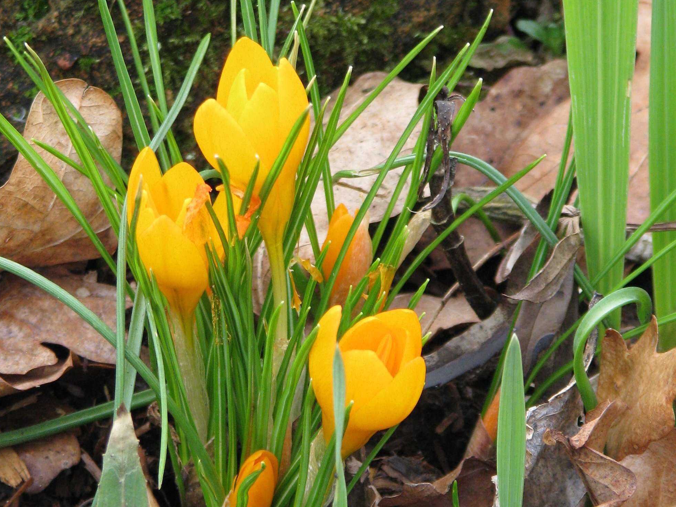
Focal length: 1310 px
What's the depth of the broad green leaf blade at (510, 477) in this frame? 11.0 inches
How far from the camera would you say the crocus flower cluster at (193, 230) is? 11.3 inches
Quick one: depth of the dark dry stick at (458, 252)? 13.7 inches
Work out how far point (178, 374) is from the camera's viewpoint. 11.9 inches
So how far away from us is point (239, 245) in this picture? 11.7 inches
how far away is point (602, 56) from the camera in this shot 13.1 inches
